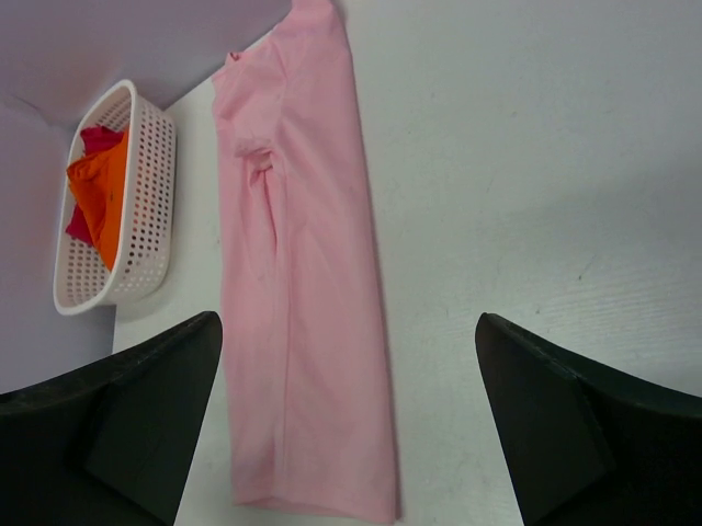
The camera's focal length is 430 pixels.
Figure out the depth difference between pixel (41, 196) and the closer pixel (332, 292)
Approx. 29.4 centimetres
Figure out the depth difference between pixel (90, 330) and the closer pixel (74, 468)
Approx. 66.3 centimetres
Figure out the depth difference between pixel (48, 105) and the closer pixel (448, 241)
Approx. 38.0 centimetres
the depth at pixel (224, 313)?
Approx. 53.2 centimetres
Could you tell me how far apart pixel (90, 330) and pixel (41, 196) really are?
Approx. 24.1 centimetres
